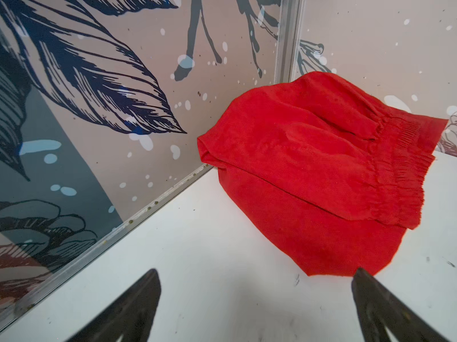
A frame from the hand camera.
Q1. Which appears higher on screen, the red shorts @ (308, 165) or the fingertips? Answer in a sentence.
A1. In the 2D image, the red shorts @ (308, 165) appears higher than the fingertips.

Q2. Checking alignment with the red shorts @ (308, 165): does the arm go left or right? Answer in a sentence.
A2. To line up with the red shorts @ (308, 165), the gripper must shift right.

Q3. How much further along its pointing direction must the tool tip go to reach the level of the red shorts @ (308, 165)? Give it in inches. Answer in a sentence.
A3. Counting only the direction the gripper points, the red shorts @ (308, 165) is ahead of the jaw tips by 4.8 inches.

